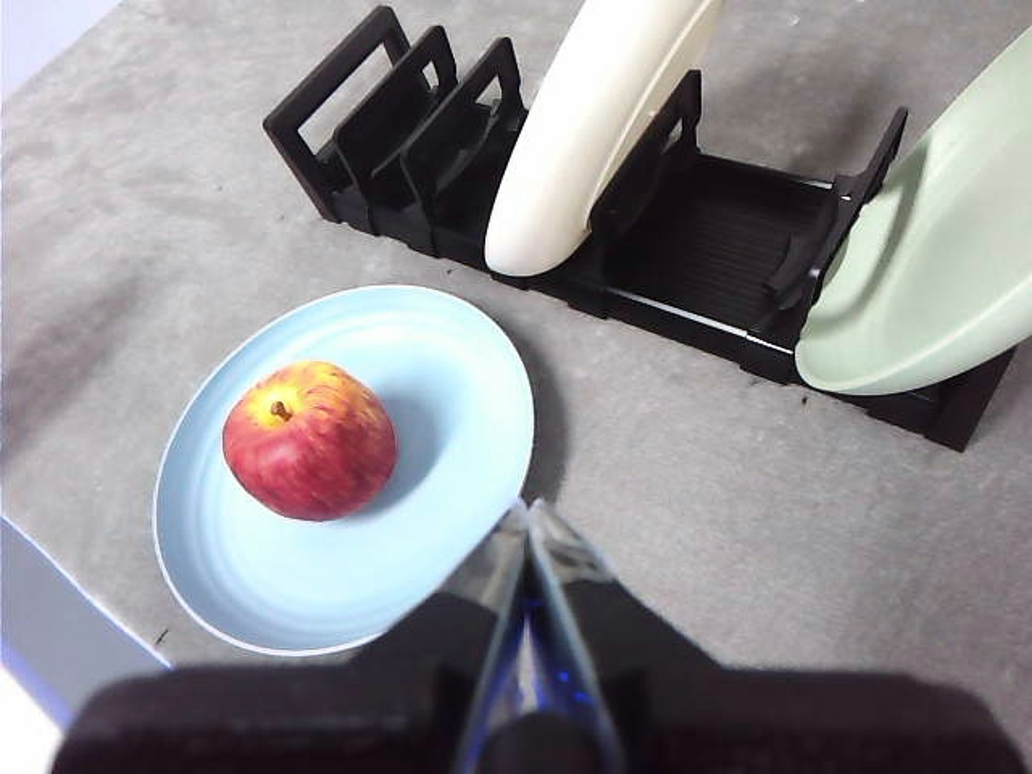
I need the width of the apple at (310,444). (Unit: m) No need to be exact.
0.07 m
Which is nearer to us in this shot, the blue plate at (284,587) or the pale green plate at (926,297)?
the pale green plate
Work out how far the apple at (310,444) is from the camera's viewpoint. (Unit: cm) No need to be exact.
32 cm
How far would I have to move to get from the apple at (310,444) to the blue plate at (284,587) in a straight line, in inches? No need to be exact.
3 in
